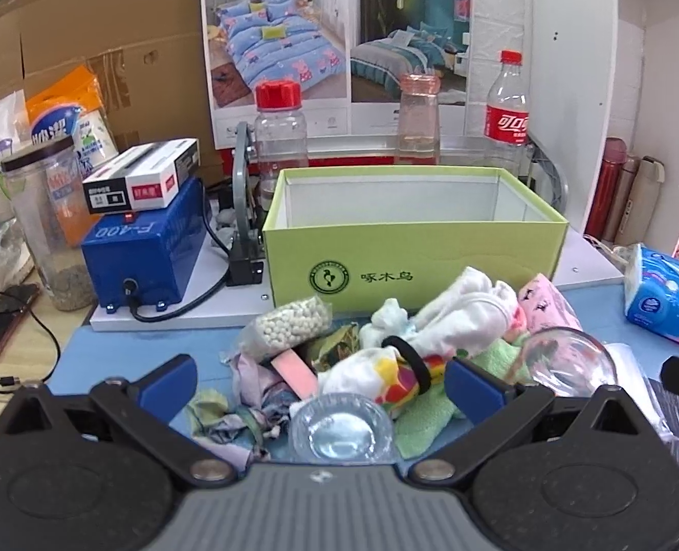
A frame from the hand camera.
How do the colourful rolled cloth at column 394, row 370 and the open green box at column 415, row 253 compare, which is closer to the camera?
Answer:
colourful rolled cloth
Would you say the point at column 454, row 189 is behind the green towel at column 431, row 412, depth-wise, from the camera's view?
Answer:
yes
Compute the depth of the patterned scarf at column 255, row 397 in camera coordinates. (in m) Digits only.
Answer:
0.252
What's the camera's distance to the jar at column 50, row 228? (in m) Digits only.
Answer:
0.327
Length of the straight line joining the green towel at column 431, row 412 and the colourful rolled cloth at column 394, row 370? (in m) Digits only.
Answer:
0.055
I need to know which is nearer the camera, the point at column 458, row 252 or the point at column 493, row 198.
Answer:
point at column 458, row 252
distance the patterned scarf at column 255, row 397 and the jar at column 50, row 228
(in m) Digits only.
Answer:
0.301
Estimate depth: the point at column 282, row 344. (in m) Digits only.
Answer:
0.266
